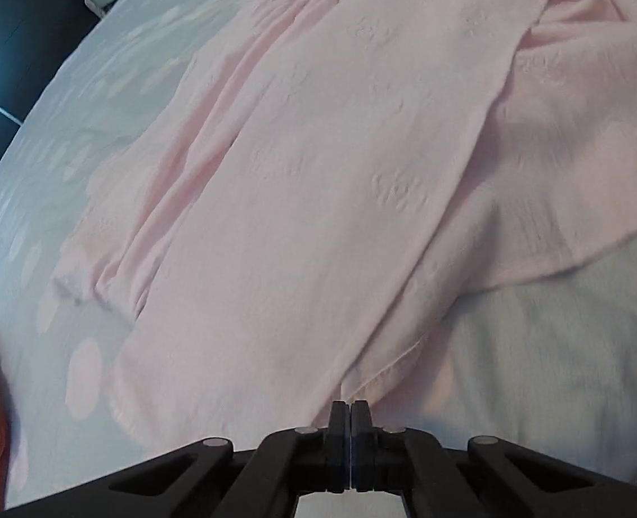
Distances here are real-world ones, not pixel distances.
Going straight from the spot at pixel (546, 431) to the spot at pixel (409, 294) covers 8.9 centimetres.
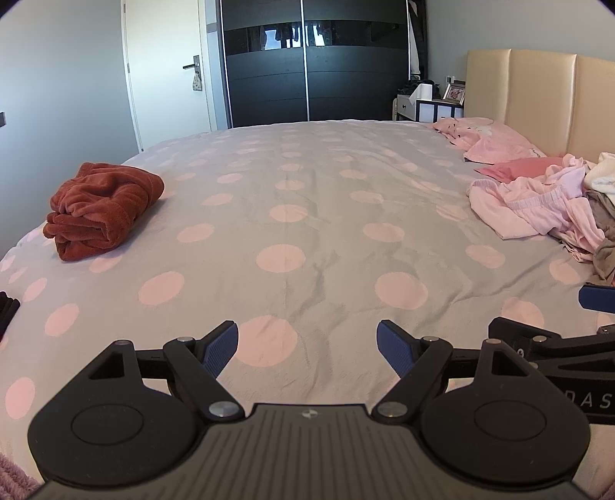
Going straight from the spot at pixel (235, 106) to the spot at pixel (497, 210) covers 238.3 centimetres.
